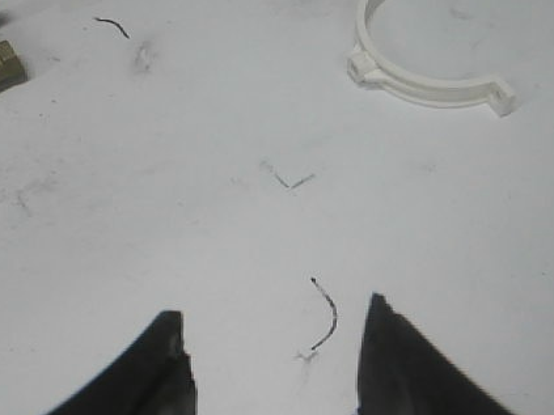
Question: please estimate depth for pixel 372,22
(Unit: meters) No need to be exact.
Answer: Around 0.46 m.

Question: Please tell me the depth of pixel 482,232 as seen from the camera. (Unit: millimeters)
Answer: About 374 mm.

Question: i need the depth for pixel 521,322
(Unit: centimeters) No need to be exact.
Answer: 35 cm from the camera.

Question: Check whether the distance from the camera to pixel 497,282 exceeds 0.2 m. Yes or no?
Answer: Yes

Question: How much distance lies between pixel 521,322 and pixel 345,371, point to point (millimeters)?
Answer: Roughly 99 mm in a straight line.

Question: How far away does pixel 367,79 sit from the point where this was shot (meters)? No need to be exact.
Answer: Roughly 0.42 m from the viewpoint.

